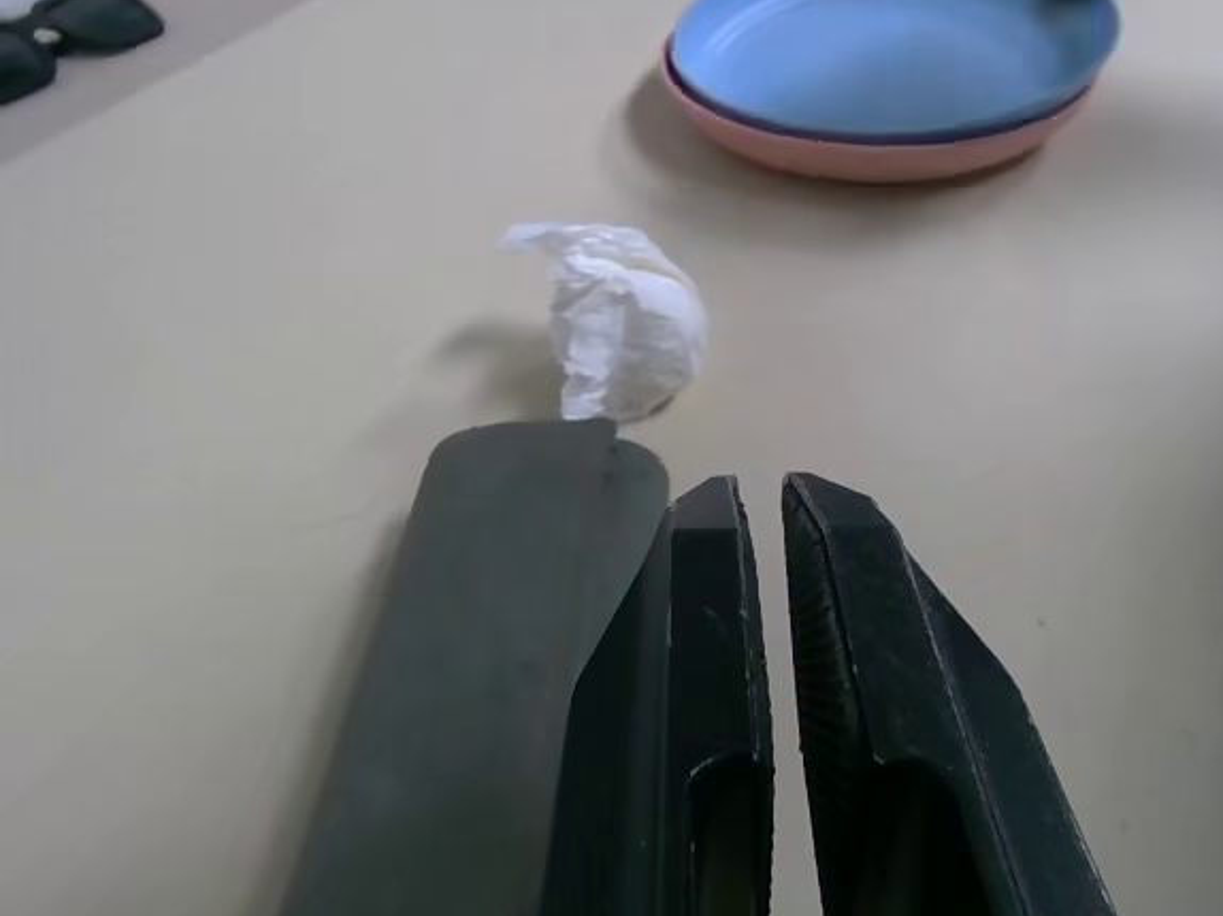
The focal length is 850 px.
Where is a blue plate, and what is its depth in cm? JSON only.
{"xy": [895, 33], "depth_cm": 39.5}
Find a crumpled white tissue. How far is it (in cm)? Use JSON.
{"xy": [614, 318], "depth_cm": 22.9}
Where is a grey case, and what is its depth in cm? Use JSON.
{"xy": [480, 638], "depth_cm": 16.9}
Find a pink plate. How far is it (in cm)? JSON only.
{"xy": [853, 148], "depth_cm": 30.7}
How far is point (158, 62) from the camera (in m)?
0.48
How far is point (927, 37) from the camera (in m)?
0.39
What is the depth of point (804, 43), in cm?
39.5
